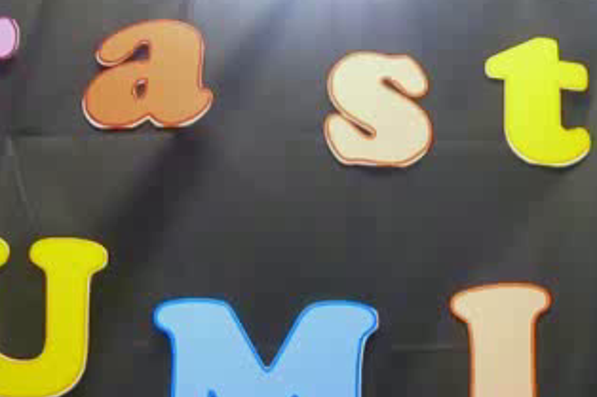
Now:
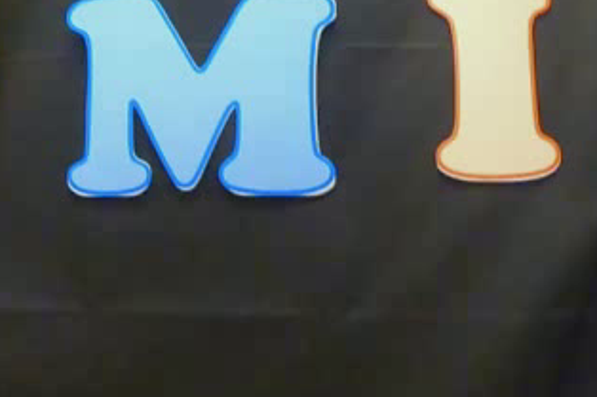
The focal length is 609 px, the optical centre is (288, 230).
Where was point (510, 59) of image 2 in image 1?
[515, 353]
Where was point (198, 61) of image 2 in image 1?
[265, 362]
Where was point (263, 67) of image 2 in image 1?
[319, 370]
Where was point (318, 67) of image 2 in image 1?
[363, 369]
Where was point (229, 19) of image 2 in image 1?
[291, 328]
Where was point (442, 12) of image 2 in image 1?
[462, 317]
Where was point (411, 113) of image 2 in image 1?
out of view
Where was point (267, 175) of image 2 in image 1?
out of view
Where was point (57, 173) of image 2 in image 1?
out of view
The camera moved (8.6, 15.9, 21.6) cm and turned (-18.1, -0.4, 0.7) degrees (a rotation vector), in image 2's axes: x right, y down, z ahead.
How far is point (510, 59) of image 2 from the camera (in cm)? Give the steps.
In image 1: (515, 353)
Lens distortion: too large to triangulate
Depth ≈ 69.7 cm
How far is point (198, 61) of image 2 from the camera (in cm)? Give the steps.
In image 1: (265, 362)
Lens distortion: too large to triangulate
Depth ≈ 71.2 cm
